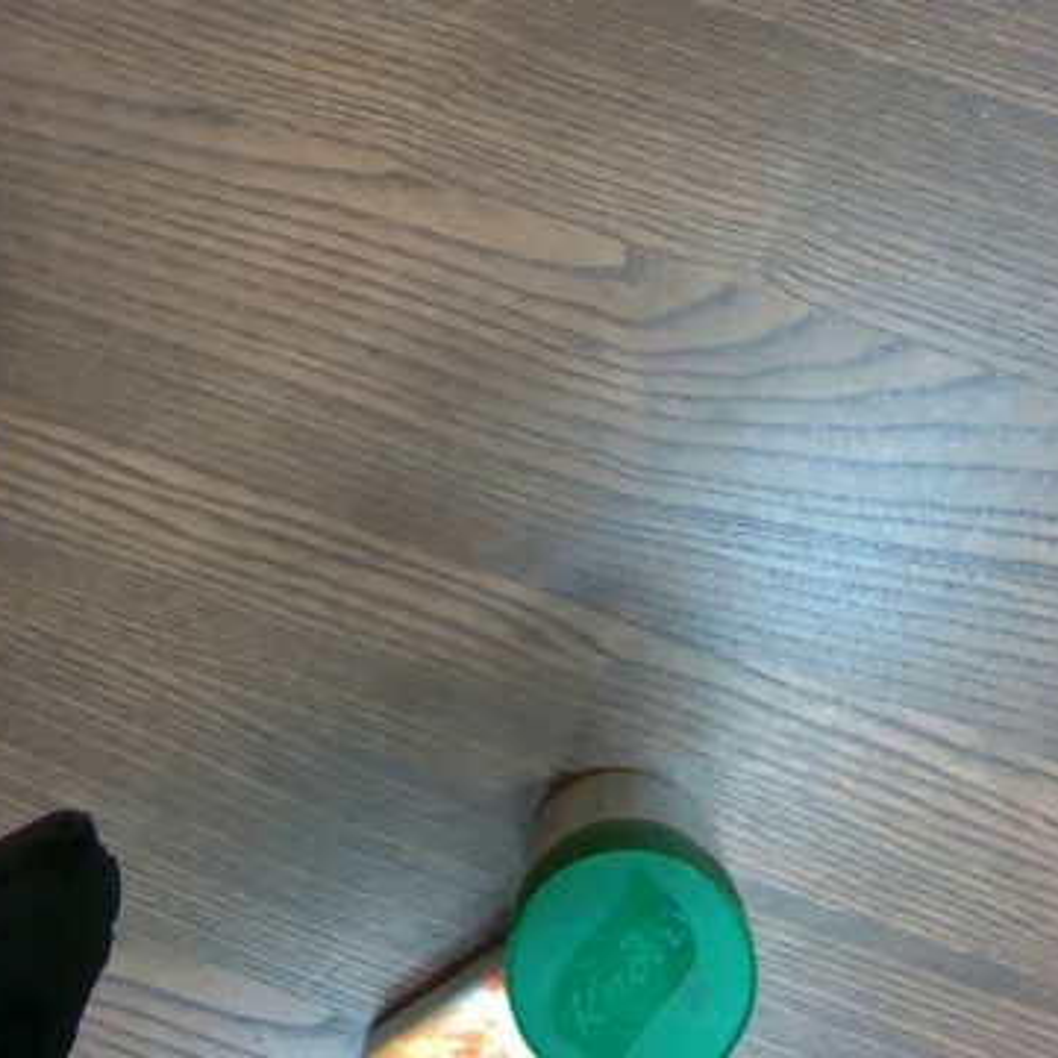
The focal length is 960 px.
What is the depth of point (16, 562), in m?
0.33
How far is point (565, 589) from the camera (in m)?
0.33
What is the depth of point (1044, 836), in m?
0.32
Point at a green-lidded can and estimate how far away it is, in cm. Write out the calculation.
Location: (627, 941)
Edges: (515, 913), (742, 913)
Apparent span = 742 − 515 = 227 px
Physical span ≈ 5.8 cm
Distance from the camera = focal length × physical span ÷ apparent span = 960 × 5.8 ÷ 227 = 24.5 cm
